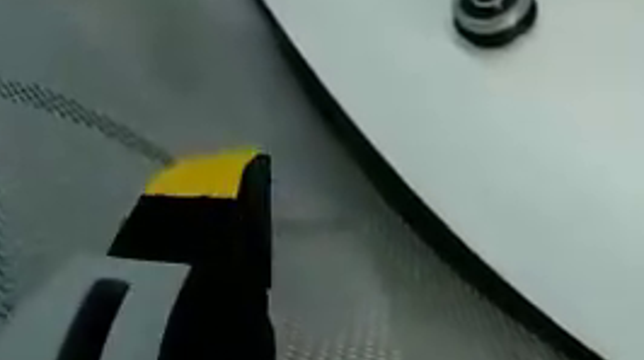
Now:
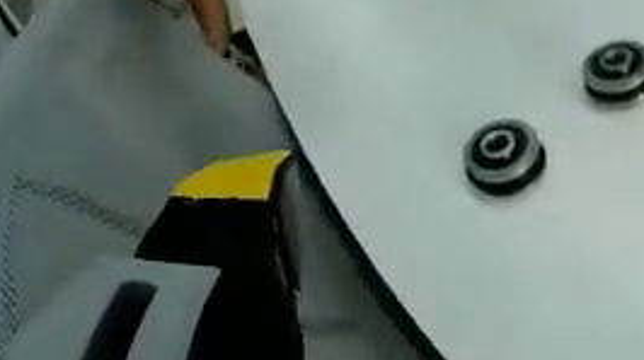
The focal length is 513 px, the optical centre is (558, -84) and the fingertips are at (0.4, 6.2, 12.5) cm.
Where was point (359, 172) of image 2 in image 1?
[341, 40]
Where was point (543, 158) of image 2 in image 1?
[534, 8]
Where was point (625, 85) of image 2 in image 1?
out of view
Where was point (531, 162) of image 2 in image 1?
[522, 12]
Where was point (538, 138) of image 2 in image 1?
out of view
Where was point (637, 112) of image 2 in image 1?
out of view
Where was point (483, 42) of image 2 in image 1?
out of view
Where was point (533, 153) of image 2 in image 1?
[525, 3]
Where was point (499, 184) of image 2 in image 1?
[489, 35]
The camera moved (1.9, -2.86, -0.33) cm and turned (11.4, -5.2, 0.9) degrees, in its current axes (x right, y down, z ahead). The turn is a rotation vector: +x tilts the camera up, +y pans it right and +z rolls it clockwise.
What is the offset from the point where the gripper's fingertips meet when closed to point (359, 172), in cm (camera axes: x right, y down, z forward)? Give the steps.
Match in image 1: (341, 40)
Lens distortion: too large to triangulate
Estimated depth: about 27.0 cm
Right of the camera: about -12.2 cm
Down from the camera: about 15.8 cm
From the fingertips = (right, down, depth) - fingertips = (-12.2, 15.8, 27.0) - (0.4, 6.2, 12.5) = (-12.6, 9.6, 14.5) cm
If I closed now, would that point be between the fingertips? no
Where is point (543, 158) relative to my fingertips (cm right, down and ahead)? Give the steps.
Match in image 1: (534, 8)
Lens distortion: large, but it mostly cancels out here
With the camera's turn undone = (534, 8) rotated by (-11.4, 5.2, -0.9) degrees = (583, 119)
Shift in x = 583 - 543 = 40 px
Pixels from centre = 583 - 558 = 25 px
Depth = (focal length * move right - pixels from centre * move ahead) / shift = (513 * 1.9 - 25 * (-0.33)) / 40 = (974.7 - (-8.25)) / 40 = 982.95 / 40 = 24.6 cm
Right of the camera: about -0.8 cm
Down from the camera: about 12.6 cm
From the fingertips = (right, down, depth) - fingertips = (-0.8, 12.6, 24.6) - (0.4, 6.2, 12.5) = (-1.2, 6.4, 12.1) cm
If I closed now, would that point be between the fingertips? no
